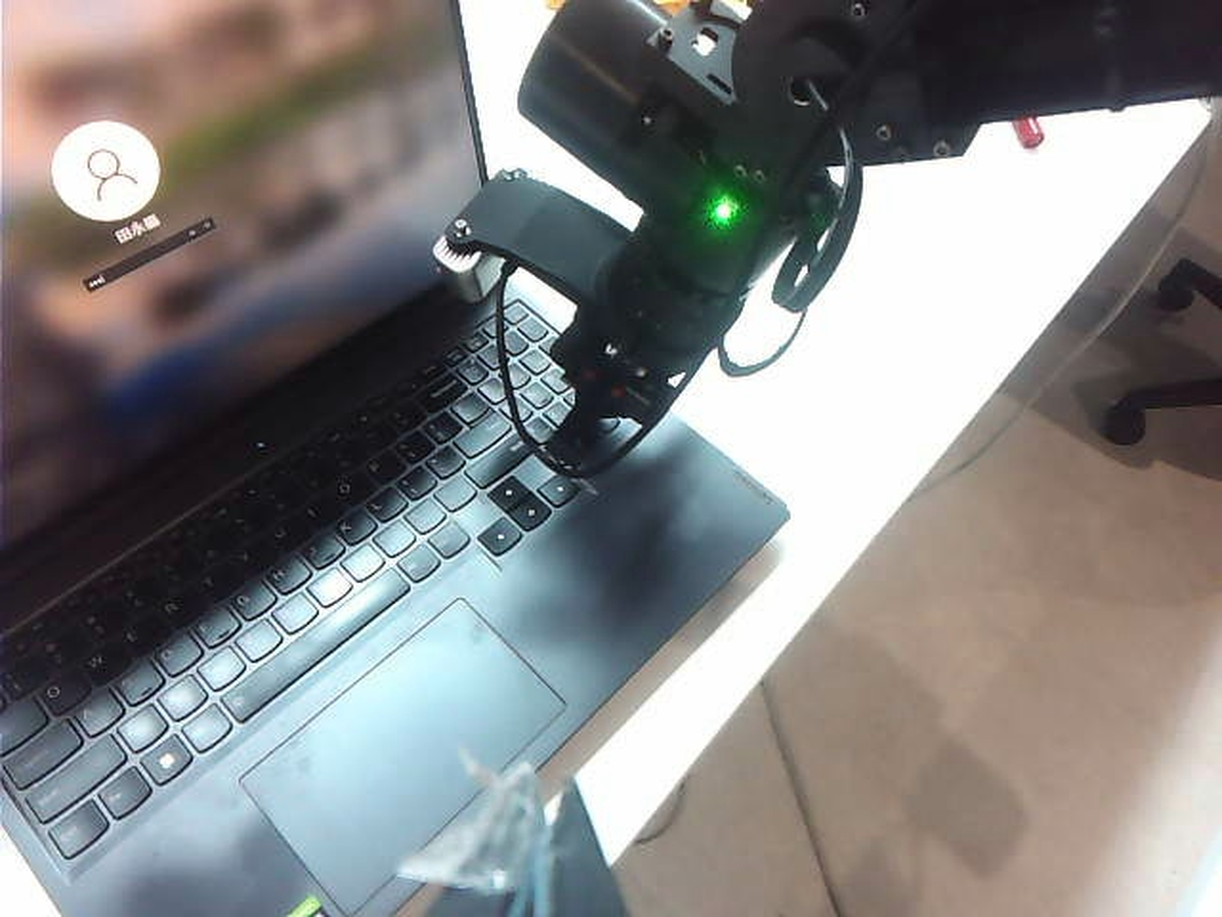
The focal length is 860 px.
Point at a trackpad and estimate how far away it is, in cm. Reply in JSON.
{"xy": [394, 747], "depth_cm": 38.1}
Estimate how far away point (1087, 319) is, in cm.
166.3
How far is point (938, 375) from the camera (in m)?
0.555
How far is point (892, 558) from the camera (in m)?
1.349
